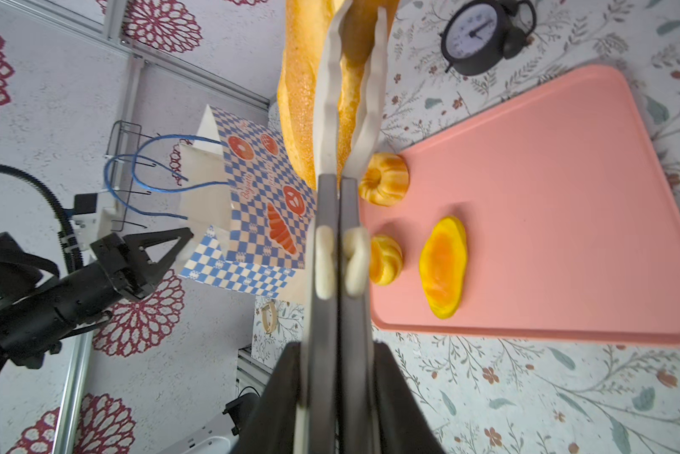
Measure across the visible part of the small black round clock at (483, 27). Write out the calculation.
Physical size ≈ 9.0 cm
Opposite edges: (470, 1), (500, 59)
Size in the image = sqrt((500 - 470)^2 + (59 - 1)^2) = 65 px
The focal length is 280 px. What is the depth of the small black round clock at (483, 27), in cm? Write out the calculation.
Depth = focal length * physical size / size in the image = 280 * 9.0 / 65 = 38.8 cm
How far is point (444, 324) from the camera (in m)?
0.398
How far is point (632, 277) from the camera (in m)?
0.270
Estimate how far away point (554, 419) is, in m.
0.300
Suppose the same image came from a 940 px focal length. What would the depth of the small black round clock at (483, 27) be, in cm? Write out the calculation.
Depth = focal length * physical size / size in the image = 940 * 9.0 / 65 = 130.2 cm
